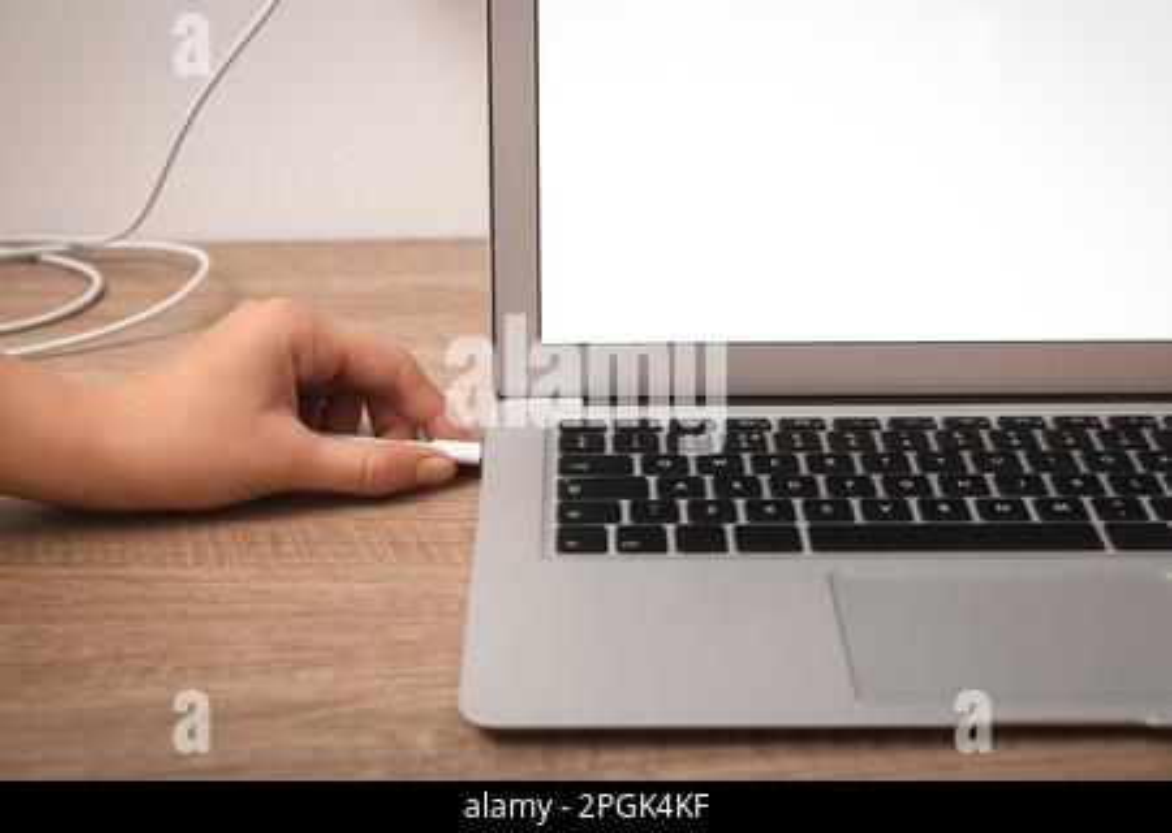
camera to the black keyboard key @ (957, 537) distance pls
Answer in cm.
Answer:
approx. 59.1 cm
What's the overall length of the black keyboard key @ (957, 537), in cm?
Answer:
approx. 9.1 cm
